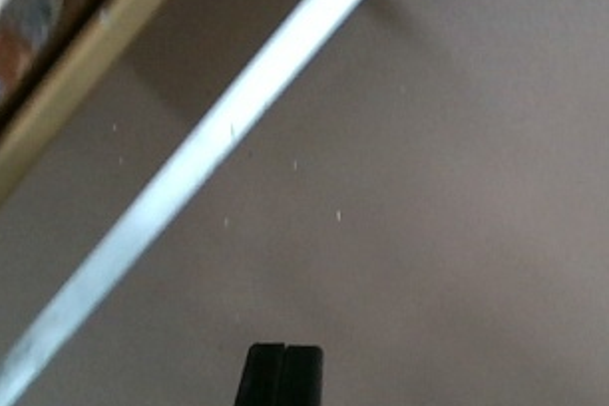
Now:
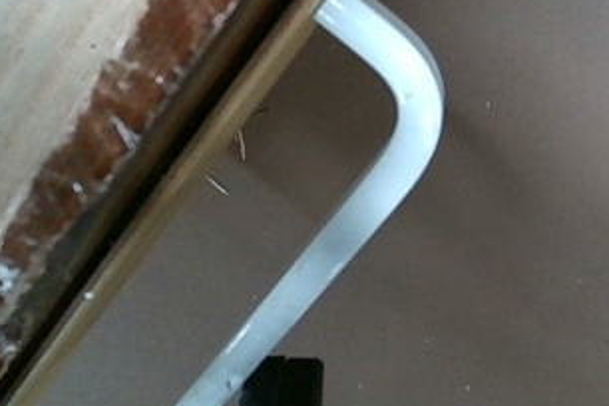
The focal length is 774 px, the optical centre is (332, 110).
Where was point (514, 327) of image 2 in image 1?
[384, 147]
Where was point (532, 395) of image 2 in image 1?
[405, 223]
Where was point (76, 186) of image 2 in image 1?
moved
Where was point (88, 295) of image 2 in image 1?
moved
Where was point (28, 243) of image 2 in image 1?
moved
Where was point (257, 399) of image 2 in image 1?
on the gripper
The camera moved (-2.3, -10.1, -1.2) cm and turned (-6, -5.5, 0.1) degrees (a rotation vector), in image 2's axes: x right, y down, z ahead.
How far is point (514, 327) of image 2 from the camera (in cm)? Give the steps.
Match in image 1: (384, 147)
Lens distortion: small
Without the rotation = (384, 147) rotated by (6, 5.5, -0.1) degrees = (459, 66)
Parallax in y = 66 − 327 = -261 px
Pixels from centre = 66 − 110 = -44 px
Depth = (focal length × move down − pixels from centre × move ahead) ÷ parallax = (774 × (-10.1) − (-44) × (-1.2)) ÷ (-261) = (-7817.4 − 52.8) ÷ (-261) = -7870.2 ÷ (-261) = 30.2 cm
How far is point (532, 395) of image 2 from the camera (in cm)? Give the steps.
Match in image 1: (405, 223)
Lens distortion: small
Without the rotation = (405, 223) rotated by (6, 5.5, -0.1) degrees = (480, 142)
Parallax in y = 142 − 395 = -253 px
Pixels from centre = 142 − 110 = 32 px
Depth = (focal length × move down − pixels from centre × move ahead) ÷ parallax = (774 × (-10.1) − 32 × (-1.2)) ÷ (-253) = (-7817.4 − (-38.4)) ÷ (-253) = -7779 ÷ (-253) = 30.7 cm
